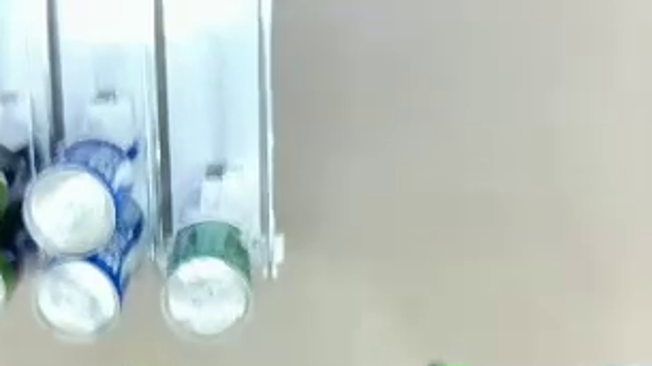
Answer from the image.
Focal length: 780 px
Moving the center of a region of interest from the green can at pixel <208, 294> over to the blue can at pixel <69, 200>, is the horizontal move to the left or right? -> left
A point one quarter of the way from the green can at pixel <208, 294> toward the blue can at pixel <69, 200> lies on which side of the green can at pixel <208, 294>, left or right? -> left
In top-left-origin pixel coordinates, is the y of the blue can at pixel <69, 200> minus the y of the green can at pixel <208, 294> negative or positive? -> negative
